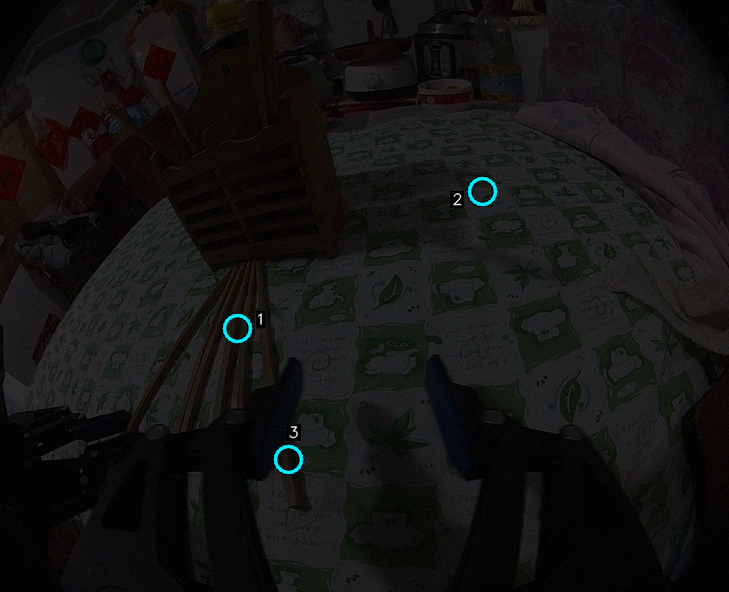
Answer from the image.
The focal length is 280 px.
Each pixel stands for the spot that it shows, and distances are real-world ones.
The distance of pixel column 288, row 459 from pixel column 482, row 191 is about 10.9 in.
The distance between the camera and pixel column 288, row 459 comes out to 4.9 in.
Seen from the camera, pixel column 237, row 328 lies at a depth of 7.8 in.
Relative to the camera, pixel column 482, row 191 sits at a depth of 9.9 in.
